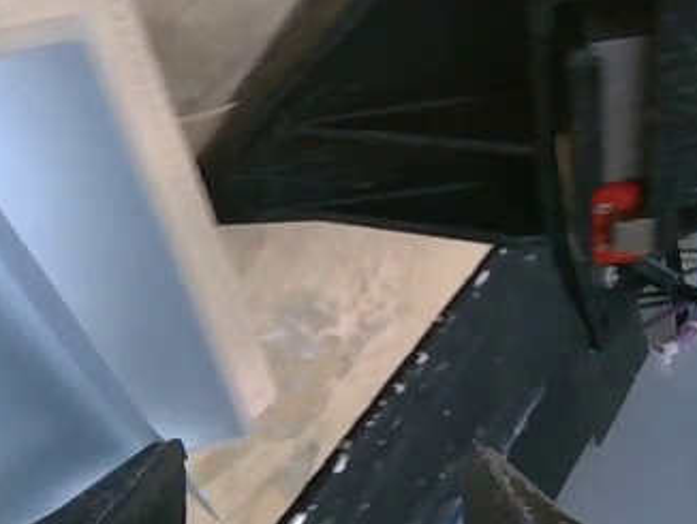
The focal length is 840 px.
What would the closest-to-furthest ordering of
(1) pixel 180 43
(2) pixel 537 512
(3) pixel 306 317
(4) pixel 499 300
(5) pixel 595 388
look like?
(2) pixel 537 512 → (1) pixel 180 43 → (3) pixel 306 317 → (4) pixel 499 300 → (5) pixel 595 388

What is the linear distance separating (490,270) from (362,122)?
14.9 cm

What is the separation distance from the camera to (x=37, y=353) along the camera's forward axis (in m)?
0.155

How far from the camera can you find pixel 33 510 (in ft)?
0.522

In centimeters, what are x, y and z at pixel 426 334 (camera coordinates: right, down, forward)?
(2.6, 2.4, 27.6)

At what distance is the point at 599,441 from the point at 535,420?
63 millimetres

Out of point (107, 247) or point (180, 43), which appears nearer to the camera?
point (107, 247)

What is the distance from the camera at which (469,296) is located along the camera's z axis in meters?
0.288

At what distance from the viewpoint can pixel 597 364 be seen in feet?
1.178

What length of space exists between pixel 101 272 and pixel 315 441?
0.099 metres

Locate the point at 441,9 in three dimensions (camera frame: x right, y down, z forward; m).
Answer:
(0.016, -0.042, 0.142)

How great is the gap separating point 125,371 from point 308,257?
76 millimetres

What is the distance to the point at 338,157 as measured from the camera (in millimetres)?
168

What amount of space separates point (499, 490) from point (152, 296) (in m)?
0.082

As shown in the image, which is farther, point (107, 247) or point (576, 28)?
point (107, 247)

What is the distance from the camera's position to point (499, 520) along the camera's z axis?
10.8 centimetres

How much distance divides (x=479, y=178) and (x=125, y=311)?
7.4 cm

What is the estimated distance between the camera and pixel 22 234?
5.82 inches

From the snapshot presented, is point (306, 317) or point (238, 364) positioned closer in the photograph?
point (238, 364)

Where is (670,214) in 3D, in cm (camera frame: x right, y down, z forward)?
(5.4, -0.8, 13.9)

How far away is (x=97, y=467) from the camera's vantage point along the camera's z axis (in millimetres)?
167

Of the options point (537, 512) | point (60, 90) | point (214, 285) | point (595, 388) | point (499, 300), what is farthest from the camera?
point (595, 388)

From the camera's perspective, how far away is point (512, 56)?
14.7cm
